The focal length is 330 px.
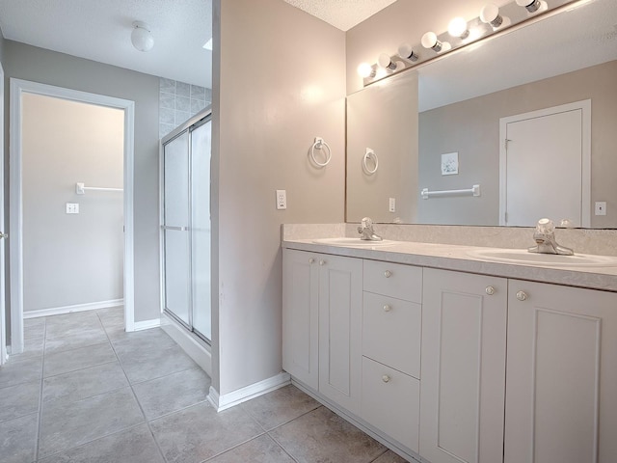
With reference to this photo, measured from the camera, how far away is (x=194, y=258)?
98.1 inches

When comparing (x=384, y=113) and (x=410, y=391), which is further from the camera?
(x=384, y=113)

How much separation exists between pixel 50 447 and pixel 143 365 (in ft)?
2.68

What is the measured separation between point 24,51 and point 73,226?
1.69 m

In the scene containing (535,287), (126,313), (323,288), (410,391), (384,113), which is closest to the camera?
(535,287)

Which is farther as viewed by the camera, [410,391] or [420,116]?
[420,116]

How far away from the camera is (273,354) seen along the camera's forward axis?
1929 millimetres

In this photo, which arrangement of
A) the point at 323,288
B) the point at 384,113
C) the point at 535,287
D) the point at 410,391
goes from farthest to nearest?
the point at 384,113
the point at 323,288
the point at 410,391
the point at 535,287

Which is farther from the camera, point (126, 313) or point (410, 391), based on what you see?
point (126, 313)

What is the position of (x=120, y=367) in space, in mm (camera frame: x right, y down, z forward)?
(-1259, 911, 2188)

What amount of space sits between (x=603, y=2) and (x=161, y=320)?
11.4ft

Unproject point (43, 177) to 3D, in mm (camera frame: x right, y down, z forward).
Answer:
(-2692, -554, 3332)

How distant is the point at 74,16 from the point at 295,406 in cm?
278

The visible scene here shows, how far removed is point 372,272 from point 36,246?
140 inches

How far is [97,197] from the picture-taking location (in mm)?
3633

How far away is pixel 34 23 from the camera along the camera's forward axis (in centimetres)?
221

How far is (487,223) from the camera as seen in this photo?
1578mm

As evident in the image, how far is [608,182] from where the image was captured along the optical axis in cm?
125

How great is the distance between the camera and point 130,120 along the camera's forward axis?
114 inches

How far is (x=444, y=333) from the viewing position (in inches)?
45.3

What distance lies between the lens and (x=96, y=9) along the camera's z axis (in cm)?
207

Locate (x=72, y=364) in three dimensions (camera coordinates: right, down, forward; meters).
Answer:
(-1.61, 0.91, 2.24)

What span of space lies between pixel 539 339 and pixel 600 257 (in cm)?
55
